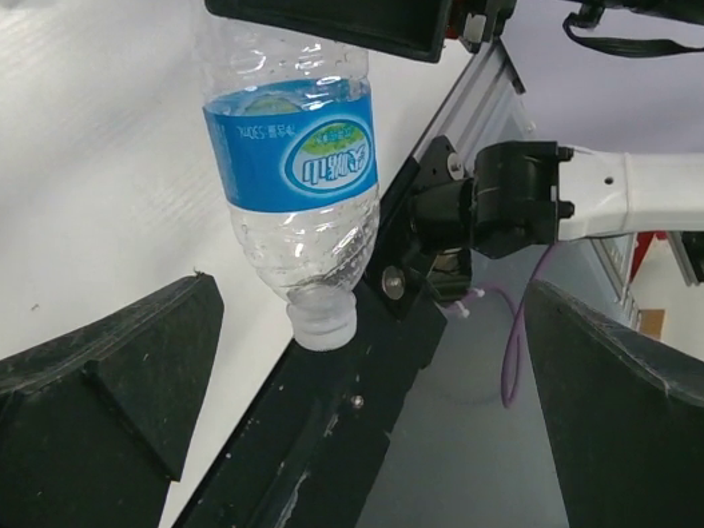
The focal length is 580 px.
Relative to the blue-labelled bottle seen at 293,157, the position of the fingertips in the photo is lower.
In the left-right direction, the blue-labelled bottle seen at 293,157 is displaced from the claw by 3 cm to the left.
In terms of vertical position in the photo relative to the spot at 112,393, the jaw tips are further up.
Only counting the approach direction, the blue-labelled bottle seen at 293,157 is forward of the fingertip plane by 6 cm.
